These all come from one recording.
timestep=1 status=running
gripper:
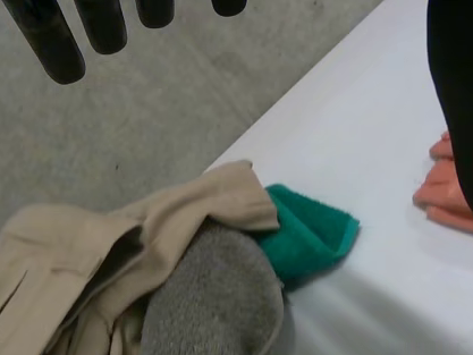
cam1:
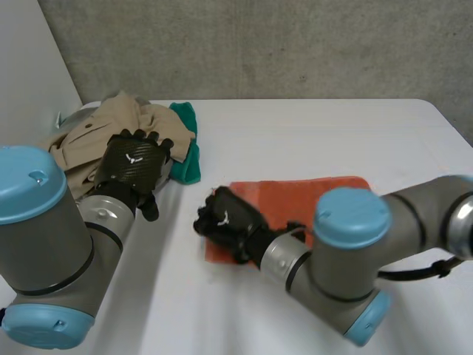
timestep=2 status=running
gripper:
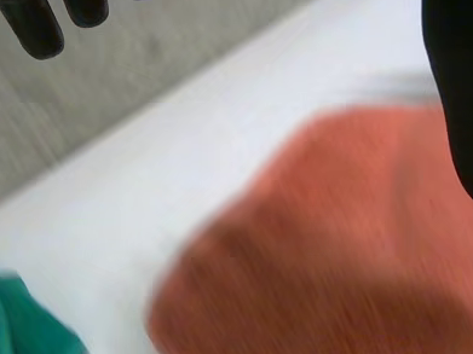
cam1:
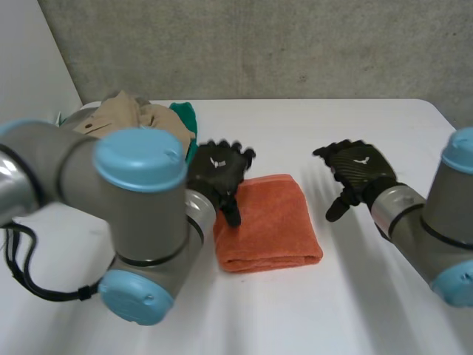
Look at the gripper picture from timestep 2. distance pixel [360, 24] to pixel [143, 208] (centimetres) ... 36.5
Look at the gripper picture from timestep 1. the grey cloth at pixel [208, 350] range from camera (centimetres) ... 25.4
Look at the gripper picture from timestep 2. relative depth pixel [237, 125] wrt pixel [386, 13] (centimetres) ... -10.1
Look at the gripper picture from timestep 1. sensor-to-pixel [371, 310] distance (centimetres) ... 27.2
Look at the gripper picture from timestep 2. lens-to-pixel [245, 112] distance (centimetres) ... 50.5
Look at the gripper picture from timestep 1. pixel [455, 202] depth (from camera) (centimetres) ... 28.0
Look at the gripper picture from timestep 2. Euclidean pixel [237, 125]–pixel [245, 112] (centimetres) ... 2.7
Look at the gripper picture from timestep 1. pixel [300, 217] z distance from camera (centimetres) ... 35.2
